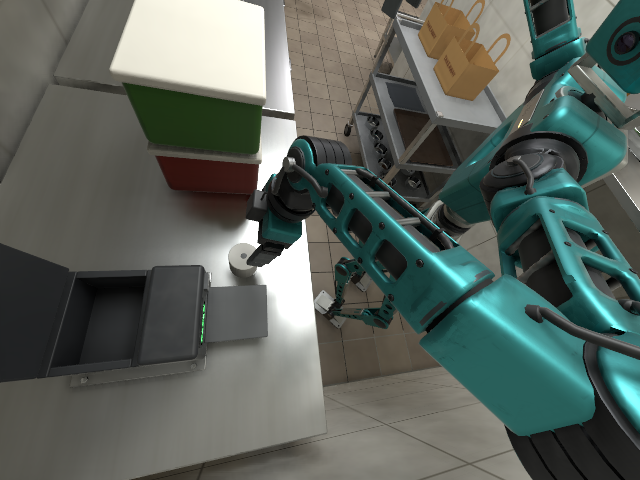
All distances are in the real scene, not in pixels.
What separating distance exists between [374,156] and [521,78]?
845 millimetres

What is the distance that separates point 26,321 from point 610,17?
84.6 centimetres

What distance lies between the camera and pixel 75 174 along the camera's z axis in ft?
1.767

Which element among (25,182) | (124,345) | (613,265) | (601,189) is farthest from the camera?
(601,189)

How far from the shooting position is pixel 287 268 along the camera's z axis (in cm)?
58.0

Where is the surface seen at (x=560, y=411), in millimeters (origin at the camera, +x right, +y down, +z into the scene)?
(120, 86, 124)

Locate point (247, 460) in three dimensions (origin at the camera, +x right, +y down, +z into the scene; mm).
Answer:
(-141, 429, 484)

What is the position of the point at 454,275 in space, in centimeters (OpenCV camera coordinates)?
(8.4, 2.2, 15.6)

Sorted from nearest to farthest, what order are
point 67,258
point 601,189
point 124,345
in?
point 124,345 < point 67,258 < point 601,189

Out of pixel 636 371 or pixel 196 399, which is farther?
pixel 196 399

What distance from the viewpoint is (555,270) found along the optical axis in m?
0.209

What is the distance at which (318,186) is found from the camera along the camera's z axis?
235 mm

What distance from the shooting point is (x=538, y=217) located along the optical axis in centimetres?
25.4

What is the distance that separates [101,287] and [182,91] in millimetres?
367

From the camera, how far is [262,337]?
466 mm

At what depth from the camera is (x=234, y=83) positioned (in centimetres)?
38.2

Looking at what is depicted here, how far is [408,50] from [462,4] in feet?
2.442

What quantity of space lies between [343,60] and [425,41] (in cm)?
147.0

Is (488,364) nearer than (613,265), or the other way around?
(488,364)

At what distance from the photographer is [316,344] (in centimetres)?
52.7

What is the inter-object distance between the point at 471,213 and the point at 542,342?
0.509 m

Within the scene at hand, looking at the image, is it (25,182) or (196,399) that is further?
(25,182)

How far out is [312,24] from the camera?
105.73 inches
